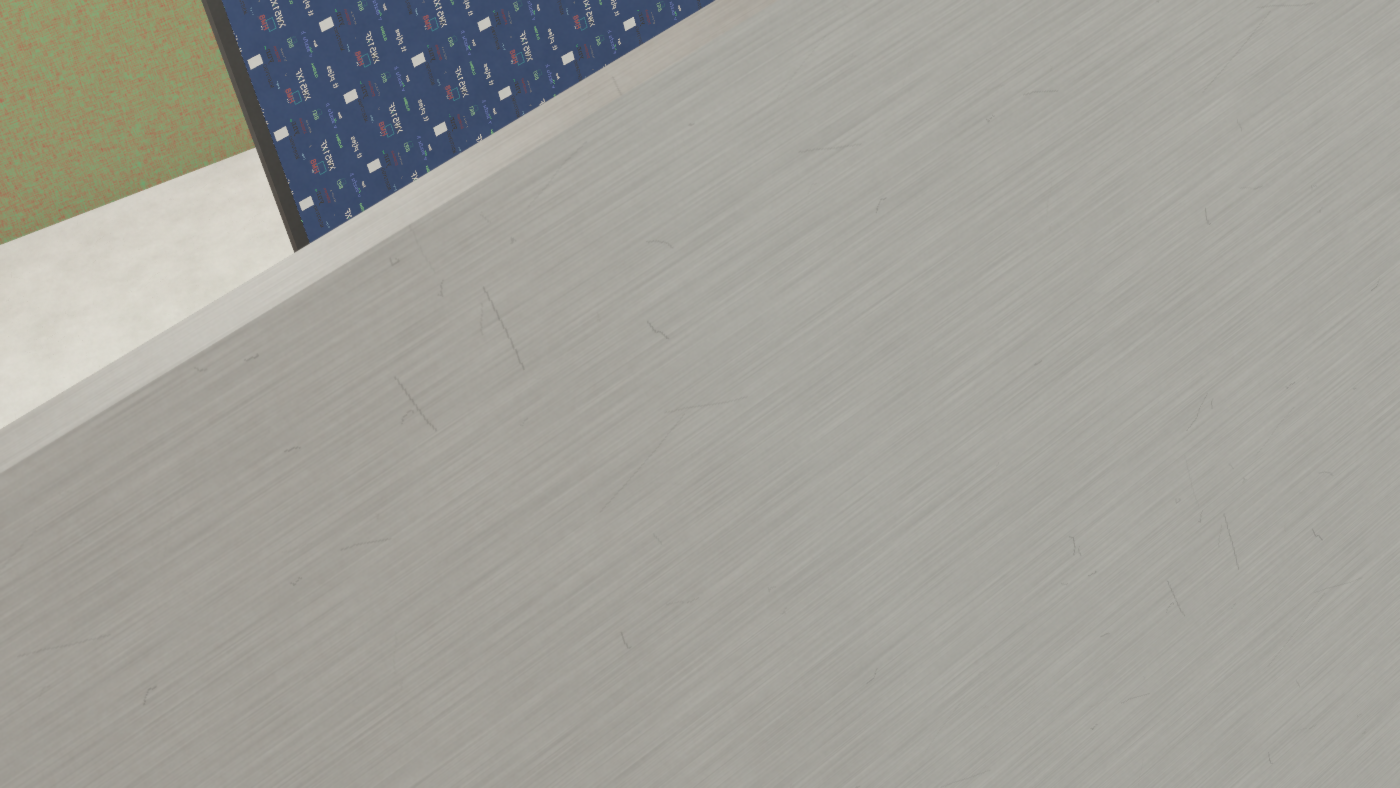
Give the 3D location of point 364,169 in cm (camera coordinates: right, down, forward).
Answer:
(-21.0, -14.1, 160.5)

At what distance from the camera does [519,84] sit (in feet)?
5.42

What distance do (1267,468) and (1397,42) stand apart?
19.1 cm

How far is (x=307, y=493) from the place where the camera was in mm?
785

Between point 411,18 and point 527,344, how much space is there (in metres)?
0.80

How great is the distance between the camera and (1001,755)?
106.7cm

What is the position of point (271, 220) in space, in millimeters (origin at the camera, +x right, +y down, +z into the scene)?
(-651, -263, 3886)

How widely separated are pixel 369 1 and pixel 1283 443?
68.6 cm

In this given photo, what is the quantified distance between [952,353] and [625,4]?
30.49 inches

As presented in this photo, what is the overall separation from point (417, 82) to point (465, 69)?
3.5cm

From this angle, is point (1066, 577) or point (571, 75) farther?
point (571, 75)

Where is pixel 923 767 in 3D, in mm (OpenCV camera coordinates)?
(90, 151, 1036)

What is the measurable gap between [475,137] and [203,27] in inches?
95.33

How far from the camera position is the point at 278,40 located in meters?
1.53

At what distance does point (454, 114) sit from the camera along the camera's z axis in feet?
5.35

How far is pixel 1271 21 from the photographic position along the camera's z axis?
1.01 metres

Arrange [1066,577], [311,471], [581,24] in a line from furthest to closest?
1. [581,24]
2. [1066,577]
3. [311,471]

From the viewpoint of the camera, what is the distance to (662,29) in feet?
5.60

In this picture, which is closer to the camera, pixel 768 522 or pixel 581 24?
pixel 768 522

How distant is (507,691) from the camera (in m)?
0.87

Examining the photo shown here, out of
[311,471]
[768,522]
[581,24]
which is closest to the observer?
[311,471]

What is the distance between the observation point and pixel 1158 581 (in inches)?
43.19
